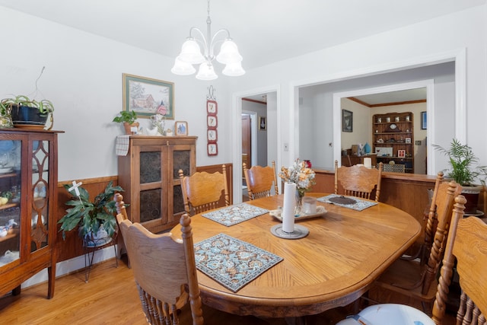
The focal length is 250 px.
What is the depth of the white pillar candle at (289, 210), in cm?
126.1
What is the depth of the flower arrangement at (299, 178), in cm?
146.8
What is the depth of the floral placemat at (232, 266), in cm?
102.4
